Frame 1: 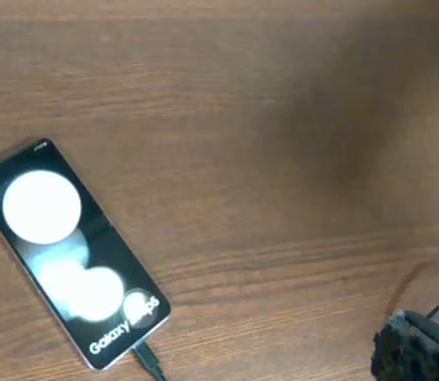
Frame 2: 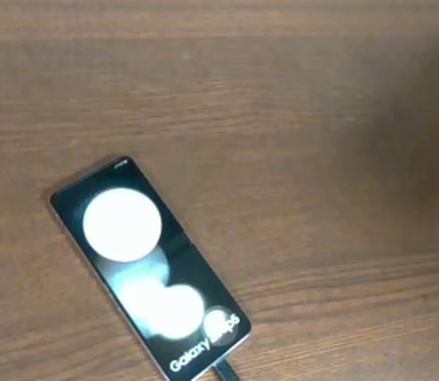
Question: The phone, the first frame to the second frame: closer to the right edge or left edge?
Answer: right edge

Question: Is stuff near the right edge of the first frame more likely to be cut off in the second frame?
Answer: yes

